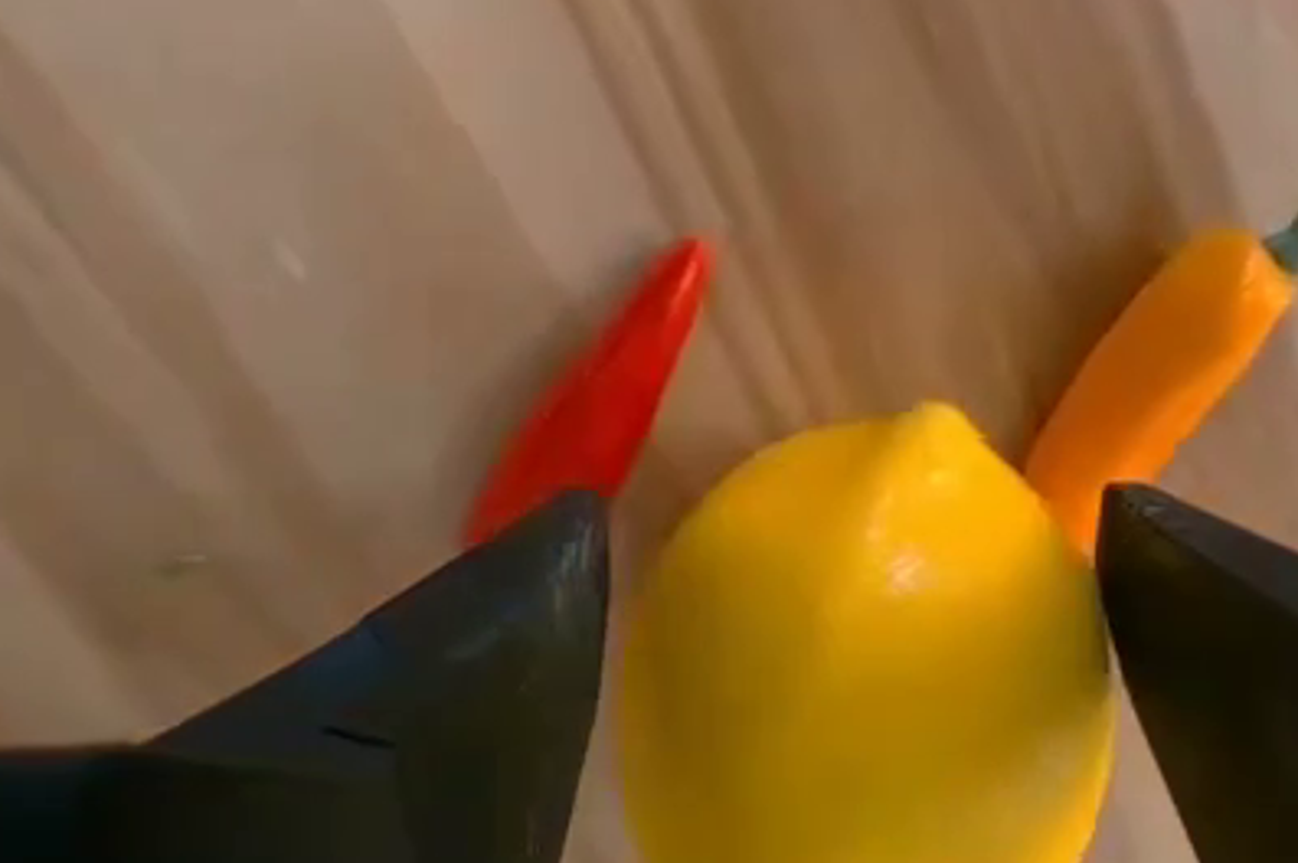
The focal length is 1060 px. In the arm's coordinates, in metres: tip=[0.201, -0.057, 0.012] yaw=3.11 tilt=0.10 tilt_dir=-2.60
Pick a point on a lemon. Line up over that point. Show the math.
Lemon: at (861, 658)
Going straight down, the gripper lands at: (877, 531)
Offset right in the image ≈ -0.005 m
Offset up in the image ≈ -0.004 m
Image right, in the arm's axes = (cos(yaw), sin(yaw)) = (cos(3.11), sin(3.11)) = (-1.000, 0.032)
Image up, in the arm's axes = (-sin(yaw), cos(yaw)) = (-0.032, -1.000)
Move = offset right × image right + offset up × image up = -0.005 × (-1.000, 0.032) + (-0.004) × (-0.032, -1.000) = (0.005, 0.004) m
Goal = tip + move = (0.201, -0.057) + (0.005, 0.004) = (0.206, -0.053) m
Distance to move = √(0.005² + 0.004²) = 0.006 m
Already lined up (within 0.02 m)? 0.006 < 0.02, so yes
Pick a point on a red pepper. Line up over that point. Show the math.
Red pepper: at (593, 397)
Going straight down, the gripper lands at: (877, 531)
Offset right in the image ≈ -0.030 m
Offset up in the image ≈ 0.009 m
Image right, in the arm's axes = (cos(yaw), sin(yaw)) = (cos(3.11), sin(3.11)) = (-1.000, 0.032)
Image up, in the arm's axes = (-sin(yaw), cos(yaw)) = (-0.032, -1.000)
Move = offset right × image right + offset up × image up = -0.030 × (-1.000, 0.032) + 0.009 × (-0.032, -1.000) = (0.030, -0.010) m
Goal = tip + move = (0.201, -0.057) + (0.030, -0.010) = (0.231, -0.067) m
Distance to move = √(0.030² + (-0.010)²) = 0.032 m
Already lined up (within 0.02 m)? 0.032 ≥ 0.02, so no
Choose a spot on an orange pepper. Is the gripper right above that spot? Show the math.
Orange pepper: at (1168, 364)
Going straight down, the gripper lands at: (877, 531)
Offset right in the image ≈ 0.035 m
Offset up in the image ≈ 0.013 m
Image right, in the arm's axes = (cos(yaw), sin(yaw)) = (cos(3.11), sin(3.11)) = (-1.000, 0.032)
Image up, in the arm's axes = (-sin(yaw), cos(yaw)) = (-0.032, -1.000)
Move = offset right × image right + offset up × image up = 0.035 × (-1.000, 0.032) + 0.013 × (-0.032, -1.000) = (-0.035, -0.012) m
Goal = tip + move = (0.201, -0.057) + (-0.035, -0.012) = (0.166, -0.069) m
Distance to move = √((-0.035)² + (-0.012)²) = 0.037 m
Lined up (within 0.02 m)? 0.037 ≥ 0.02, so no
